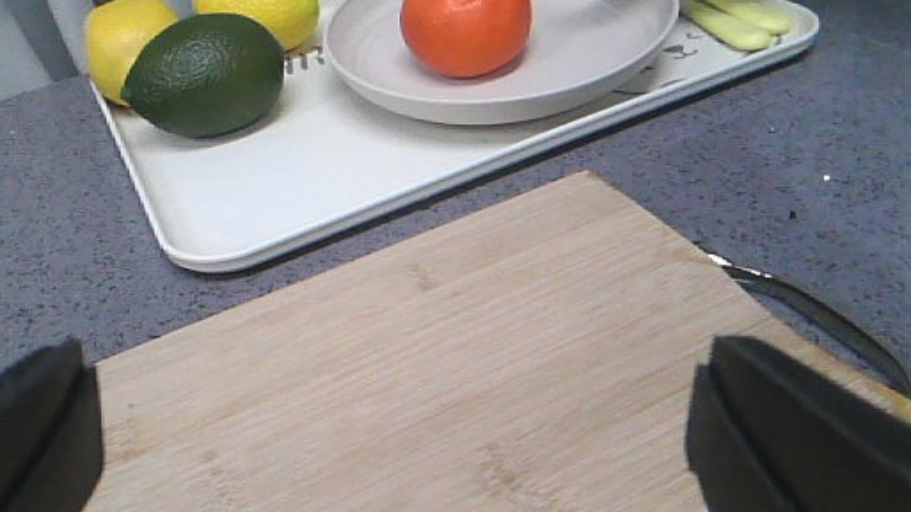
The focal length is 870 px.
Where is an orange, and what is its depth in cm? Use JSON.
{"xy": [467, 9], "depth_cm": 45.3}
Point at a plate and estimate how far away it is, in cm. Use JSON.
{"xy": [590, 41], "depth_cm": 51.8}
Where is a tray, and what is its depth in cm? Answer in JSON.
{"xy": [329, 162], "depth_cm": 44.7}
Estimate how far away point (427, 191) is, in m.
0.41
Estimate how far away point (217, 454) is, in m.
0.28
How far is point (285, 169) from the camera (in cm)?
44.6
